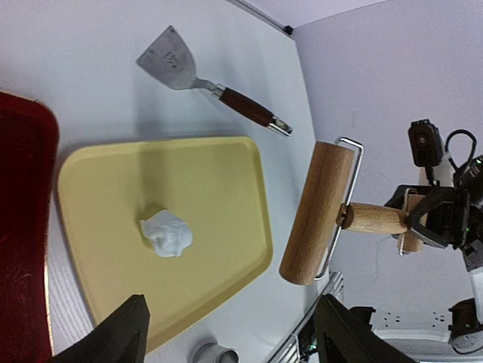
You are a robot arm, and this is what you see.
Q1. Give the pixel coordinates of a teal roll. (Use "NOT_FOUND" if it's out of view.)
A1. NOT_FOUND

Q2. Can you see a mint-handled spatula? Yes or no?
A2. No.

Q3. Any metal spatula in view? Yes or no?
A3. Yes.

